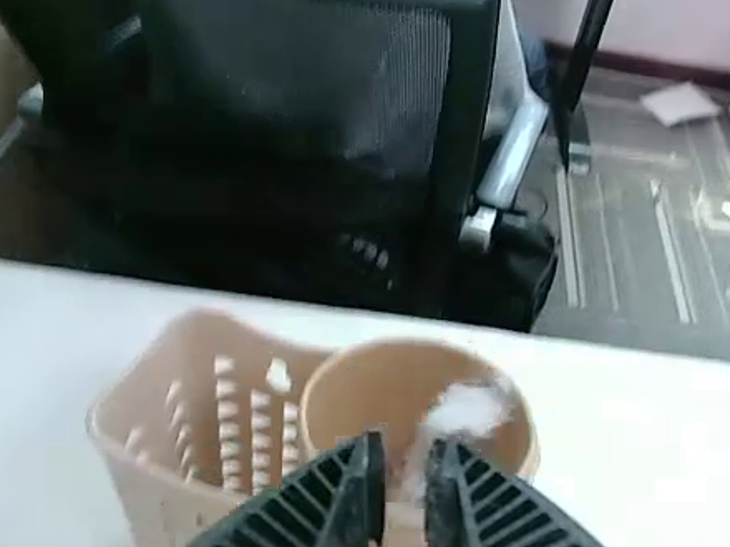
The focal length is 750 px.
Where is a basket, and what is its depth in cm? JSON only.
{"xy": [194, 433], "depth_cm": 31.2}
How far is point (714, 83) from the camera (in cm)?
219.0
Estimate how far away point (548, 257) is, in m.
0.852
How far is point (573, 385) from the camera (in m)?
0.486
